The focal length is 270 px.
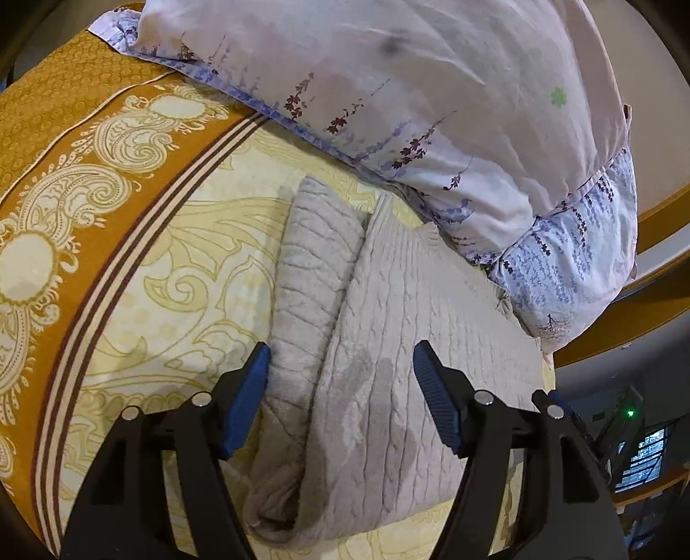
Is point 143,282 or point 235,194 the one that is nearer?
point 143,282

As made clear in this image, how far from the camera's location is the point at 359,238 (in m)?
0.165

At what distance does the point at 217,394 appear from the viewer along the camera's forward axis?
7.7cm

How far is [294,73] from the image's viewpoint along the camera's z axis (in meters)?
0.138

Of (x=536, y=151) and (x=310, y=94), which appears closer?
(x=310, y=94)

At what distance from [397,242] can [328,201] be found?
0.232ft

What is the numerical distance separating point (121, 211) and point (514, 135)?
0.956 ft

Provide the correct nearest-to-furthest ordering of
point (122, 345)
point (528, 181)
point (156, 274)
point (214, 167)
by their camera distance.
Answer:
point (122, 345)
point (156, 274)
point (214, 167)
point (528, 181)

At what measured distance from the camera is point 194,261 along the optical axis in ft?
0.375

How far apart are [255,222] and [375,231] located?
7.8cm

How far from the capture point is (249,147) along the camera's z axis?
0.162 meters

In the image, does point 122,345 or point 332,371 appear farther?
point 332,371

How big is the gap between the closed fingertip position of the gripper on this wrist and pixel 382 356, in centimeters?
2.4

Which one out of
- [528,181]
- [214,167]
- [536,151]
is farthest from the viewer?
[528,181]

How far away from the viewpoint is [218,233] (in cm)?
12.7

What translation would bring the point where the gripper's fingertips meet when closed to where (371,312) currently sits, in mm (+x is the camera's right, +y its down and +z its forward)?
(16, -17, 15)

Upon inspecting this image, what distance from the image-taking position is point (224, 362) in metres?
0.106

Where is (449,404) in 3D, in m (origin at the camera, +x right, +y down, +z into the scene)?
(0.035, 0.040, 0.075)

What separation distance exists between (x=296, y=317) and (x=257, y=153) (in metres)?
0.123

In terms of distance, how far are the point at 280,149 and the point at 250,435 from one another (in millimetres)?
189

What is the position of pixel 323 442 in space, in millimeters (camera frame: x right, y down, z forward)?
(-9, 72, 102)

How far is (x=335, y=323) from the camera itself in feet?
0.435

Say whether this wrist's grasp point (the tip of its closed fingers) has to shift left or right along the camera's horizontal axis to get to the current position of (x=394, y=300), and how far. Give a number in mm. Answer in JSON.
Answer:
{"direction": "right", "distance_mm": 32}

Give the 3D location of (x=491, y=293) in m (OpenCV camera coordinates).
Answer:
(0.205, 0.016, 0.328)

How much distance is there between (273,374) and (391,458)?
8.2 centimetres

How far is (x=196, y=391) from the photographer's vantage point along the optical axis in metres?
0.093

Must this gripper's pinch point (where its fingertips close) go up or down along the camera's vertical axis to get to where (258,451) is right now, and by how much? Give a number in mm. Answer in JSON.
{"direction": "down", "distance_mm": 37}
